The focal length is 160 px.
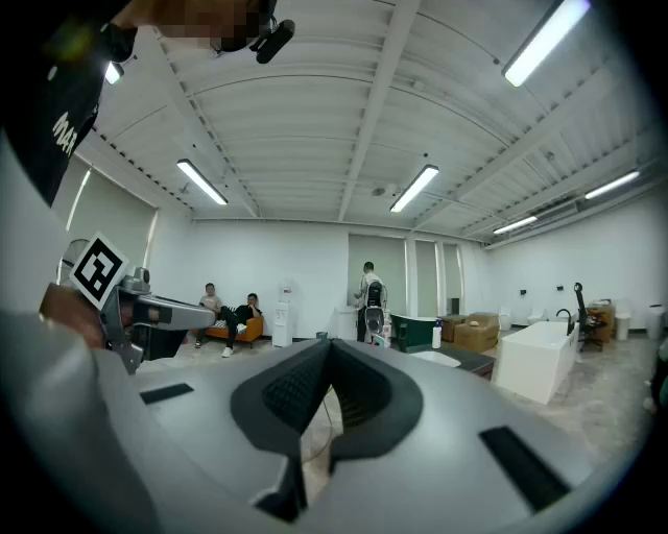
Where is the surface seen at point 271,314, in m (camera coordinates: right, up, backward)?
(-1.332, -1.053, -3.110)

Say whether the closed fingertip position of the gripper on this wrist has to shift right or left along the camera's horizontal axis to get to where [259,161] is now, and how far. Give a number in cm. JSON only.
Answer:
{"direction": "left", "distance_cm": 106.4}

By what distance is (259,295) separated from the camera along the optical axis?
124.03 inches

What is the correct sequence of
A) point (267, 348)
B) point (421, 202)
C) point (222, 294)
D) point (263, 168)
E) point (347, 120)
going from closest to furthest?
point (347, 120) < point (263, 168) < point (267, 348) < point (421, 202) < point (222, 294)

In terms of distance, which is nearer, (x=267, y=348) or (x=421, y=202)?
(x=267, y=348)

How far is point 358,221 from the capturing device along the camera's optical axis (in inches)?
136.75

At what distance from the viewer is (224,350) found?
1967 millimetres

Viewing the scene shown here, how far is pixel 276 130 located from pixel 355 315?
3045 mm

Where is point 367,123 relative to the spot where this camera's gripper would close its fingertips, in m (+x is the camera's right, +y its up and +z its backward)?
(0.319, 1.396, -1.079)

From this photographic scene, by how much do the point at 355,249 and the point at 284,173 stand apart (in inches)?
86.82

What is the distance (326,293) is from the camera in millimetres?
3306

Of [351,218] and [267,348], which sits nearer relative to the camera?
[267,348]

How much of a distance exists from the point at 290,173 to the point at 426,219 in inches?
112.56

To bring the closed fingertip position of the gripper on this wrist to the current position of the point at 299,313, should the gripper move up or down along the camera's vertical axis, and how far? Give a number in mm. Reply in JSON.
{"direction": "down", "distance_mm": 969}

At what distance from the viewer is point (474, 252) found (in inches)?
151.16

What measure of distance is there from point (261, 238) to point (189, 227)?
2.155 m

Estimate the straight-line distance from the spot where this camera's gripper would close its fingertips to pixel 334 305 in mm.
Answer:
3275

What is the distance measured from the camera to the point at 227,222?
3.348m

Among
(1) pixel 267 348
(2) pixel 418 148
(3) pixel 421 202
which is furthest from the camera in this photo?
(3) pixel 421 202

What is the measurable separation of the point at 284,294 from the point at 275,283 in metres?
0.476

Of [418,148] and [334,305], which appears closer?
[418,148]

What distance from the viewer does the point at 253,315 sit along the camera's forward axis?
2807 mm

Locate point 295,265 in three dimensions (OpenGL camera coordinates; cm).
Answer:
(-84.7, -1.8, -334.5)

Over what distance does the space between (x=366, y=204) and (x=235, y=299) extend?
3455 mm

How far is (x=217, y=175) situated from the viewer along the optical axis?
6.566ft

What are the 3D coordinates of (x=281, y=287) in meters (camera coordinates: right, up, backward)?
(-1.037, -0.439, -2.931)

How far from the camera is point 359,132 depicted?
140.4 cm
